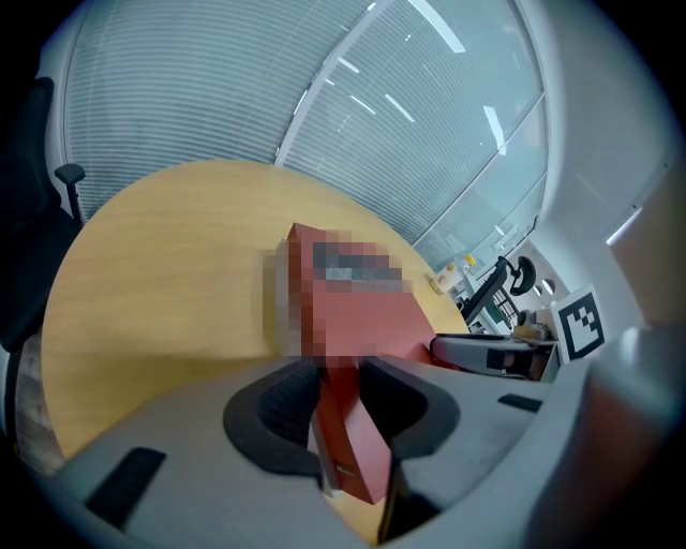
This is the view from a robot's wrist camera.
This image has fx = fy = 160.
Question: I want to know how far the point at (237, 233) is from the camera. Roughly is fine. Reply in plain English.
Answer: About 22 cm from the camera.

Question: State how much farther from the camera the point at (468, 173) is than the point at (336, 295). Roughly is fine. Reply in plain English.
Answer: By about 68 cm.

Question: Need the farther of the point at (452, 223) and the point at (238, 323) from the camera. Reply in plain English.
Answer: The point at (452, 223), it's more distant.

